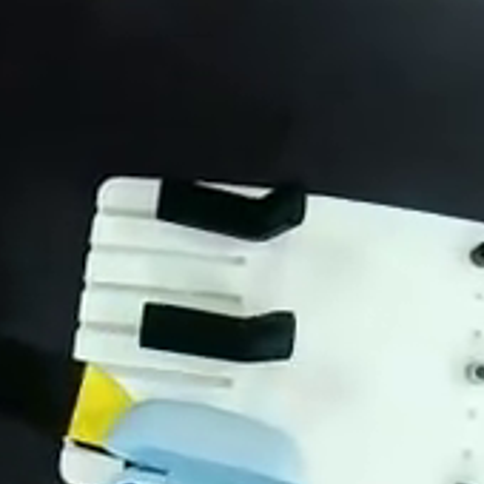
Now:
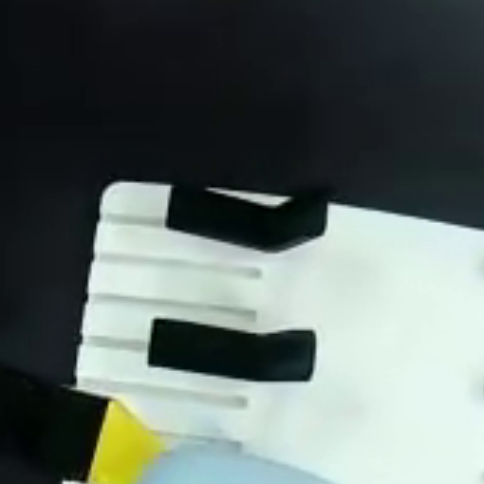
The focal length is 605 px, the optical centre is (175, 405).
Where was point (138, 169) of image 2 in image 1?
[131, 164]
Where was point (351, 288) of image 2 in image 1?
[333, 274]
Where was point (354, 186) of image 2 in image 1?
[341, 180]
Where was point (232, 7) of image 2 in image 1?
[221, 11]
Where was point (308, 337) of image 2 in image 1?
[287, 318]
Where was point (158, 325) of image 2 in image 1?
[148, 310]
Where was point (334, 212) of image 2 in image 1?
[314, 202]
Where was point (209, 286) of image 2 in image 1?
[197, 273]
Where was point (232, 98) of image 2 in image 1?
[220, 97]
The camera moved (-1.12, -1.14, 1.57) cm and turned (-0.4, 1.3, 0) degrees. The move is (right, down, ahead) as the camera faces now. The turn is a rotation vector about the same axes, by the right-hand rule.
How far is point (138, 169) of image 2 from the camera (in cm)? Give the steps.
Same point in image 1: (131, 164)
Lens distortion: too large to triangulate
Estimated depth ≈ 28.2 cm
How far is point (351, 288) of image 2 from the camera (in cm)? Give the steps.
Same point in image 1: (333, 274)
Lens distortion: too large to triangulate
Estimated depth ≈ 26.7 cm
